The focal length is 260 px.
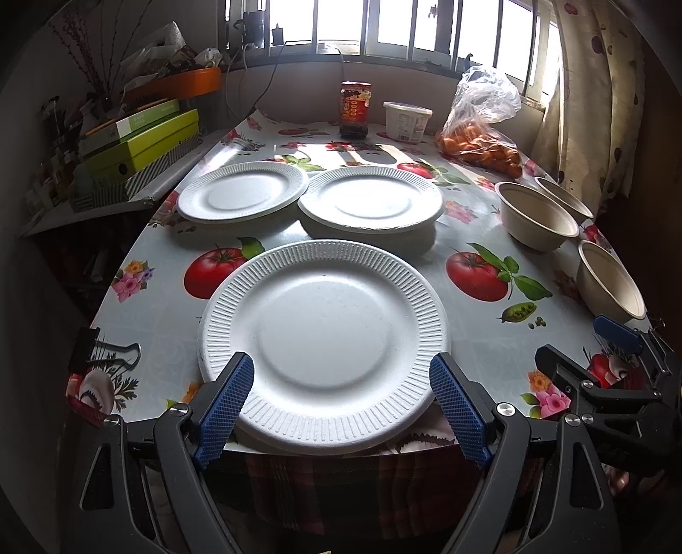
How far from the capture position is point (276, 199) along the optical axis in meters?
0.296

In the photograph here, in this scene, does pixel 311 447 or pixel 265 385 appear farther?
pixel 265 385

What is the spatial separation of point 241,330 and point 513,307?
9.16 inches

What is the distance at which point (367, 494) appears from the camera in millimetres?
116

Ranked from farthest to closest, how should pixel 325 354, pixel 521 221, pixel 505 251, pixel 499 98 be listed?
pixel 499 98 > pixel 505 251 > pixel 521 221 > pixel 325 354

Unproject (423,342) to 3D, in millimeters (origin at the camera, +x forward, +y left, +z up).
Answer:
(168, -57, -38)

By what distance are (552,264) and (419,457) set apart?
0.293 meters

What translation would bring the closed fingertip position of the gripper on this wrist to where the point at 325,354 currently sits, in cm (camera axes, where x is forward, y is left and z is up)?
(4.0, 0.9, -1.1)

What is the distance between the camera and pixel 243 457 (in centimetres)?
12.0

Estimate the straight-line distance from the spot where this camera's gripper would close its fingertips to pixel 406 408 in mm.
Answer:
52

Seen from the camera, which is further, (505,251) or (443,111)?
(443,111)

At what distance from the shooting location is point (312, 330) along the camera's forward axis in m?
0.184

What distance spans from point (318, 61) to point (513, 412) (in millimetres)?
848

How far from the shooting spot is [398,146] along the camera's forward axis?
504 millimetres

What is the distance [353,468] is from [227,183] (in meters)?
0.369

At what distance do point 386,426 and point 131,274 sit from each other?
0.277m

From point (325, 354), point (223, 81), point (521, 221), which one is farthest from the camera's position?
point (223, 81)

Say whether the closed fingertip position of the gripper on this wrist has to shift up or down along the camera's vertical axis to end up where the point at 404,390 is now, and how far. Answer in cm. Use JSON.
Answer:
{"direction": "down", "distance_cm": 2.8}

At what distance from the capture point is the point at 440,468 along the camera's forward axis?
0.118m

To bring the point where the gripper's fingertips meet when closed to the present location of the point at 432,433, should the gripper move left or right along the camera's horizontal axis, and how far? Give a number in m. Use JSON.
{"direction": "right", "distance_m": 0.055}

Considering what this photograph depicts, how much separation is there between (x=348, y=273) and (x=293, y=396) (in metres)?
0.112

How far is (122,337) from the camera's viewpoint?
16.6 cm

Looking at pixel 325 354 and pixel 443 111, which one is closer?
pixel 325 354

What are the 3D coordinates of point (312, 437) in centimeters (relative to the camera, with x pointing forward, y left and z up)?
(12.3, 1.4, -8.0)

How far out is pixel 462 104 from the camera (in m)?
0.428

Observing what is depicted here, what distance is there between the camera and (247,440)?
123 millimetres

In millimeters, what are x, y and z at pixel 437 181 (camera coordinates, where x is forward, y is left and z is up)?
(379, -159, 169)
